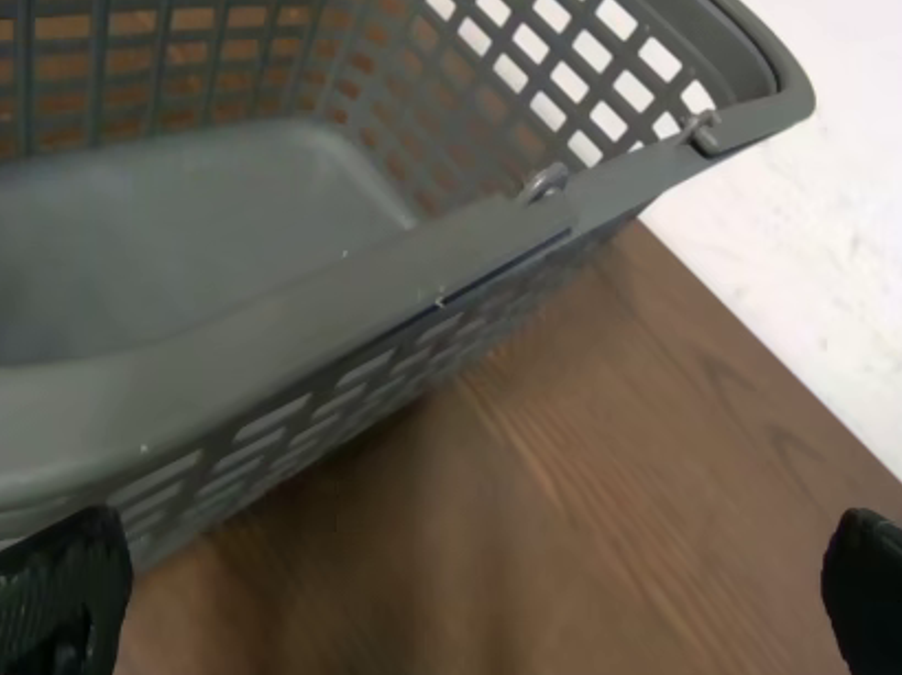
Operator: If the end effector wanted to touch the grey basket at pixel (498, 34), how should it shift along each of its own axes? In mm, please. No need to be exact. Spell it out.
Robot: eleven millimetres right, then twenty-four millimetres up, then three hundred ninety millimetres forward
